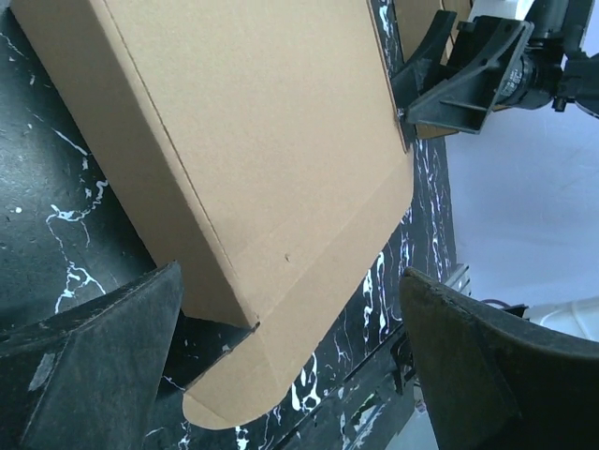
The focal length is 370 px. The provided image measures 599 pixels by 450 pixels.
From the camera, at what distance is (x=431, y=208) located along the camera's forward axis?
62.1 cm

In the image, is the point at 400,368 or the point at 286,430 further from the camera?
the point at 400,368

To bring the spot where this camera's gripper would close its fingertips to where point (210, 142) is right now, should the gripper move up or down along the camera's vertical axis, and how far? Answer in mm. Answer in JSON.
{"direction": "up", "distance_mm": 59}

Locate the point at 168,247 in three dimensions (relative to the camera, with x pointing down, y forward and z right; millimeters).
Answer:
(11, 193, -65)

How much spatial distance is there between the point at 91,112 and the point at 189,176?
0.057 metres

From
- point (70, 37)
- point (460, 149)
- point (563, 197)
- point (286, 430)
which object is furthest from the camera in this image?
point (460, 149)

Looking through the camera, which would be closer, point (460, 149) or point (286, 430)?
point (286, 430)

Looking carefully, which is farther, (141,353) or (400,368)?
(400,368)

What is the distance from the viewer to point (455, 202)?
745 millimetres

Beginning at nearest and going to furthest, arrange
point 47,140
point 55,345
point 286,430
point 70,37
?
point 55,345, point 70,37, point 47,140, point 286,430

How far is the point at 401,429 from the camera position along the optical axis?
48.5 cm

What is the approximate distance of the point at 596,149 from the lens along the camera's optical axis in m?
0.607

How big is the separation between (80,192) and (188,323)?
0.101 m

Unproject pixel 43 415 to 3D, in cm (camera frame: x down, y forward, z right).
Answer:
(3.6, 6.8, -4.7)

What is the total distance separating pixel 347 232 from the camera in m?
0.272

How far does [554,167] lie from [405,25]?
372 mm

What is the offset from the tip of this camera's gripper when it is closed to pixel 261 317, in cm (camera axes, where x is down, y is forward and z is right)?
(2.9, 4.6, -1.5)

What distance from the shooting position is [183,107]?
0.163 metres

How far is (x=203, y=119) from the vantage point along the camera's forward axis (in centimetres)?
17.1

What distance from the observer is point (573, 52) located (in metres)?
0.377

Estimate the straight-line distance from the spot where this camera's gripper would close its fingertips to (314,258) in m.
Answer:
0.089

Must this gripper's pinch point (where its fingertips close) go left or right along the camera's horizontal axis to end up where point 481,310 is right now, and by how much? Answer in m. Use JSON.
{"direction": "right", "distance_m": 0.051}

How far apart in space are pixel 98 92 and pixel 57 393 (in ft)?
0.434

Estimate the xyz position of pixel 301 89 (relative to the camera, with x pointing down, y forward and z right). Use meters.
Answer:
(-0.087, 0.232, 0.006)

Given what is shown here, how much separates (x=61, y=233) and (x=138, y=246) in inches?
1.59

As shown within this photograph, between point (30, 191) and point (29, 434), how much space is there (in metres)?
0.135

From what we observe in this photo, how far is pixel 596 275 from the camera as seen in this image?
64.4 centimetres
